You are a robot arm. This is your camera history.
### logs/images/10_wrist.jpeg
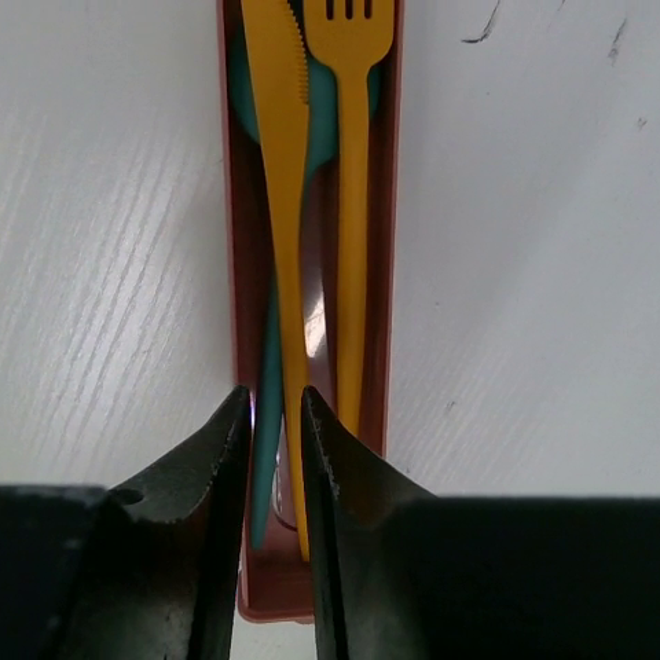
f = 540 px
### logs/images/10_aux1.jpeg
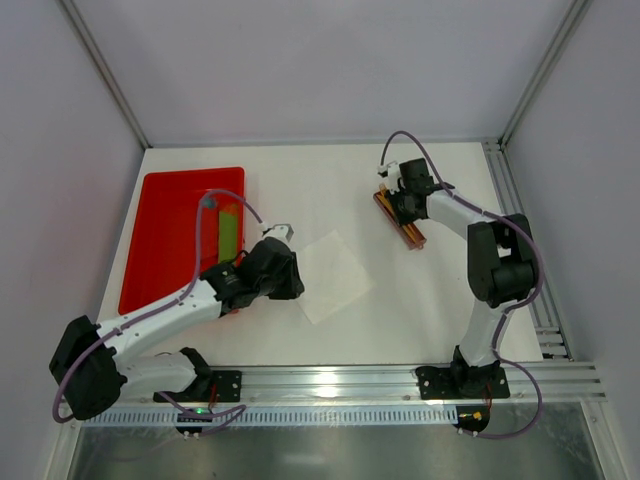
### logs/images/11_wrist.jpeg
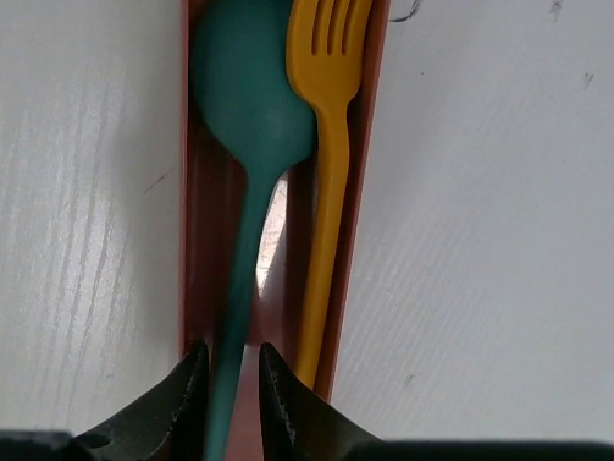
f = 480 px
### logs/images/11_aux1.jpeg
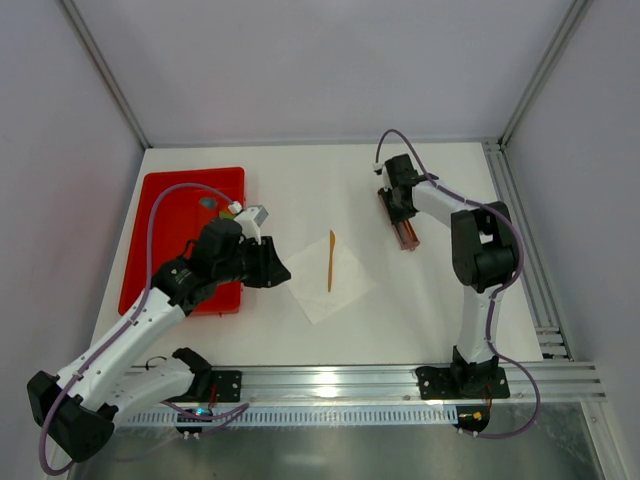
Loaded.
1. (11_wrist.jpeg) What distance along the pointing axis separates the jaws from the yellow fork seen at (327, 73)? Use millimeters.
31mm.
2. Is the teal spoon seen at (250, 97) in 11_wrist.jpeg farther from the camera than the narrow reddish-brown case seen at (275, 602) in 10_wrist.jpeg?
No.
